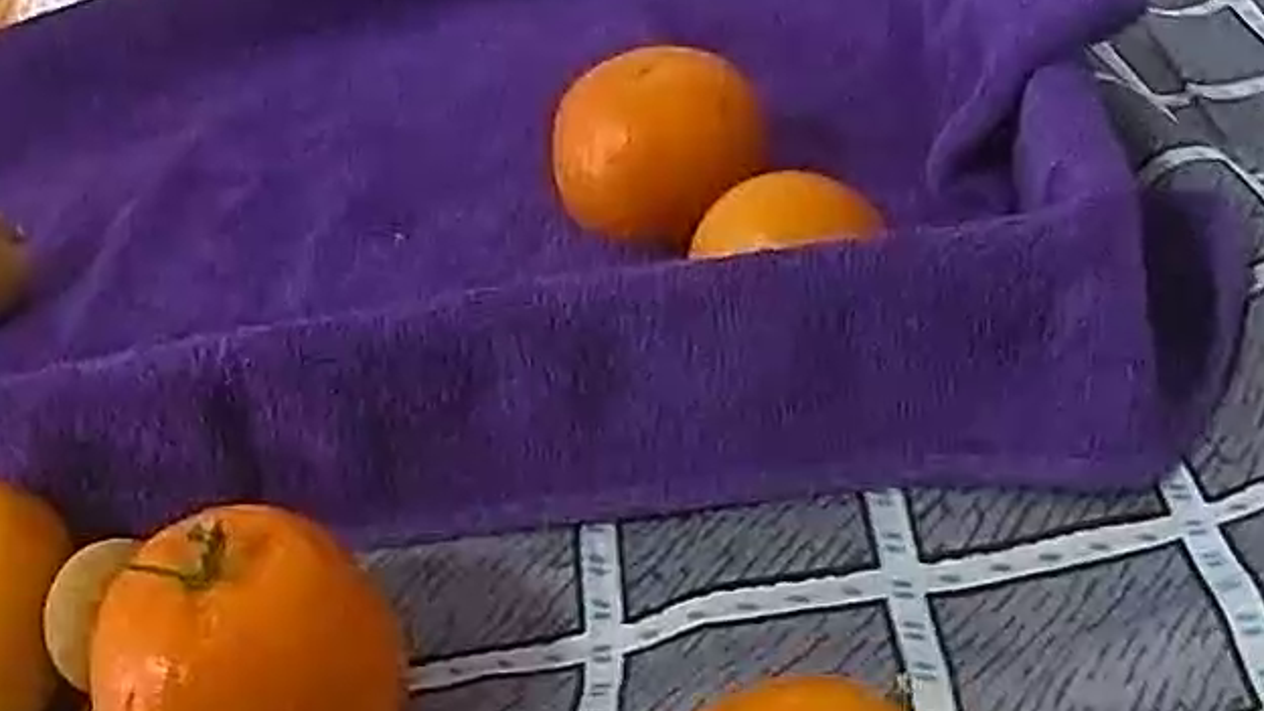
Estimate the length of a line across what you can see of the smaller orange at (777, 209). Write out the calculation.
True size ≈ 2.5 cm
Opposite edges: (701, 219), (866, 198)
Size in the image = √((866 − 701)² + (219 − 198)²) = 166 px
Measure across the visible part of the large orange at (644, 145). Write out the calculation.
True size ≈ 3.9 cm
Opposite edges: (551, 145), (764, 145)
Size in the image = 764 − 551 = 213 px
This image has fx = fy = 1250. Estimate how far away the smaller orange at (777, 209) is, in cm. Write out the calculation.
Distance = focal length × true size ÷ size in the image = 1250 × 2.5 ÷ 166 = 18.8 cm
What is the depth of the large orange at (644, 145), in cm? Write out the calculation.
Distance = focal length × true size ÷ size in the image = 1250 × 3.9 ÷ 213 = 22.9 cm
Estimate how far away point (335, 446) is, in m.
0.175
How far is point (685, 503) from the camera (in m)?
0.180
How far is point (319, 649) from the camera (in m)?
0.139
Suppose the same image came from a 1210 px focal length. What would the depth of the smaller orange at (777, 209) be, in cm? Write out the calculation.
Distance = focal length × true size ÷ size in the image = 1210 × 2.5 ÷ 166 = 18.2 cm
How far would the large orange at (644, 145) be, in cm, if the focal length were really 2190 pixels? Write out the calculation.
Distance = focal length × true size ÷ size in the image = 2190 × 3.9 ÷ 213 = 40.1 cm
